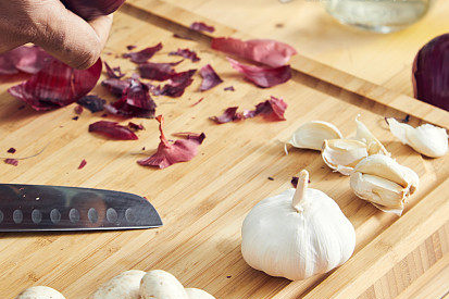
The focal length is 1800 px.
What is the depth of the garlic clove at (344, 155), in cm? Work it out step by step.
Endpoints: (321, 155), (367, 155)
True size ≈ 2.4 cm
Apparent size = 367 − 321 = 46 px
Distance = focal length × true size ÷ apparent size = 1800 × 2.4 ÷ 46 = 93.9 cm
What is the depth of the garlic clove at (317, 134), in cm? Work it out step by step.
Endpoints: (293, 133), (341, 138)
True size ≈ 2.6 cm
Apparent size = √((341 − 293)² + (138 − 133)²) = 48 px
Distance = focal length × true size ÷ apparent size = 1800 × 2.6 ÷ 48 = 97.5 cm
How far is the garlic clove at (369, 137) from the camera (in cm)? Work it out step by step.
Endpoints: (355, 118), (388, 156)
True size ≈ 2.7 cm
Apparent size = √((388 − 355)² + (156 − 118)²) = 50 px
Distance = focal length × true size ÷ apparent size = 1800 × 2.7 ÷ 50 = 97.2 cm
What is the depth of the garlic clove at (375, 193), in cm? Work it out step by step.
Endpoints: (349, 180), (406, 203)
True size ≈ 3.1 cm
Apparent size = √((406 − 349)² + (203 − 180)²) = 61 px
Distance = focal length × true size ÷ apparent size = 1800 × 3.1 ÷ 61 = 91.5 cm
